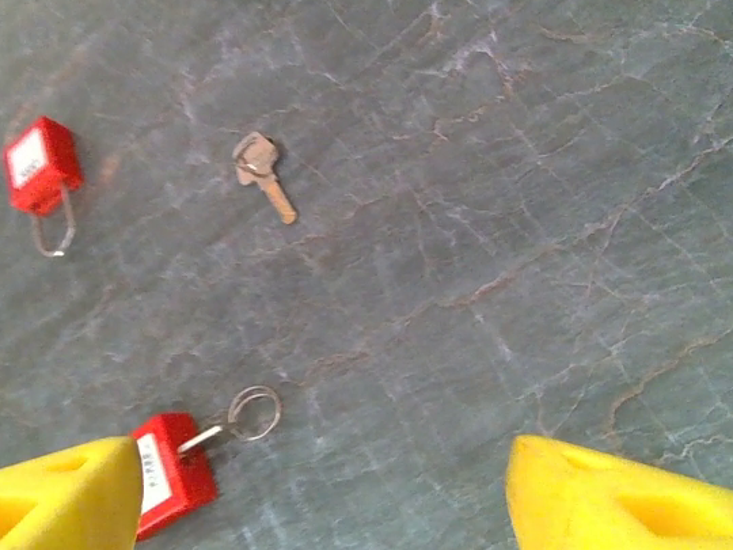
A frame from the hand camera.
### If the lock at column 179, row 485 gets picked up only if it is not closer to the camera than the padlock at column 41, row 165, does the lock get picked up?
no

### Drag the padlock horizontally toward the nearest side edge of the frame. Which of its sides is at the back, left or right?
right

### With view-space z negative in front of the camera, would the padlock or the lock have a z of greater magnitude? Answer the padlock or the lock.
the padlock

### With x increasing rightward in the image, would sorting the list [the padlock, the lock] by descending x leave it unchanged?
no

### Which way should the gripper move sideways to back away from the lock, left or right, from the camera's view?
right

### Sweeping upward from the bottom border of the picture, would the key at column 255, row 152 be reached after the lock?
yes

